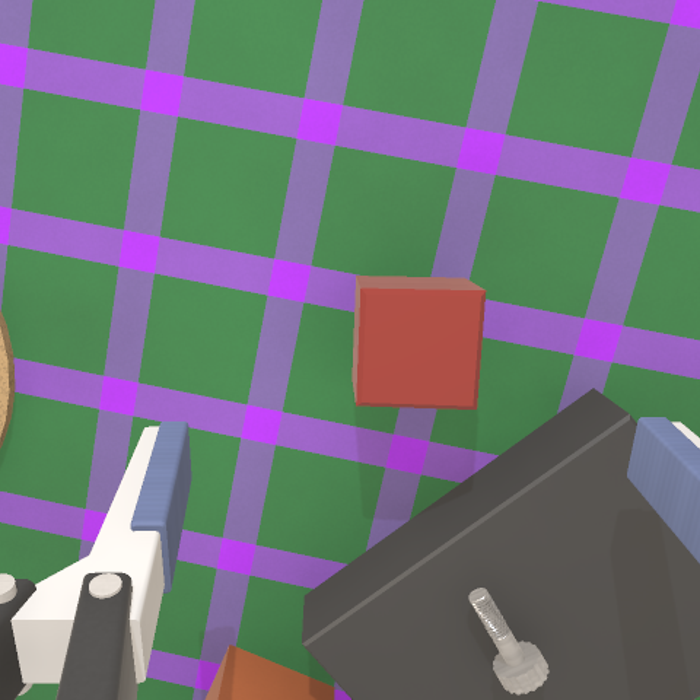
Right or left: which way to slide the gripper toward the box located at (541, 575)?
Right

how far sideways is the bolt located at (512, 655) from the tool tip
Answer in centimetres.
Right: 2.9 centimetres

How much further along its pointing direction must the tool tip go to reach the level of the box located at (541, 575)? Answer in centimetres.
1.0 centimetres

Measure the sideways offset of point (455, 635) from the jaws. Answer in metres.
Right: 0.018 metres

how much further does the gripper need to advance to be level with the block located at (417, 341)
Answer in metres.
0.020 metres

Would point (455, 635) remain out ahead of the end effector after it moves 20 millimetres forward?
No

